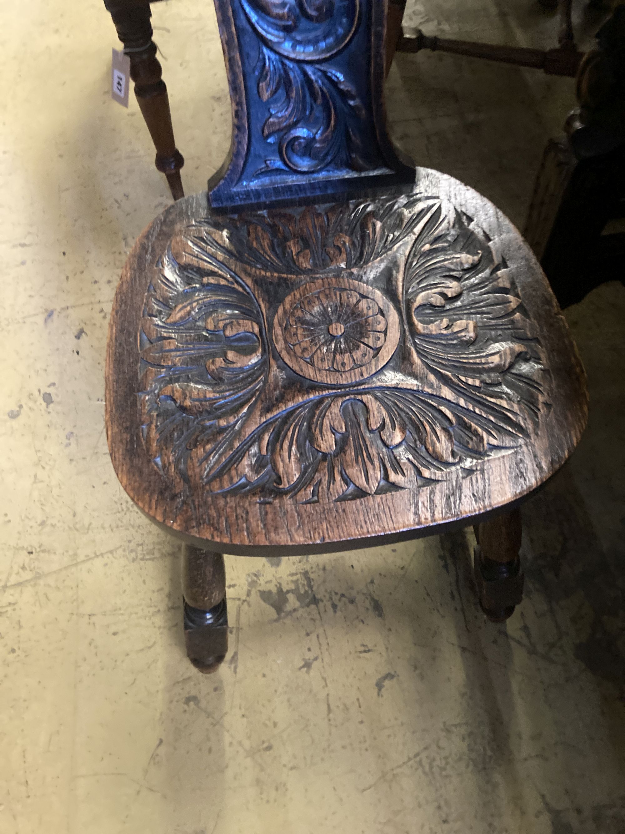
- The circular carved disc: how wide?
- It measures about 8.2 cm.
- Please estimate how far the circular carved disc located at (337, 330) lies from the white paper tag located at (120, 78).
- Looks like 64.6 cm.
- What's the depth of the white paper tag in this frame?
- That's 109.5 cm.
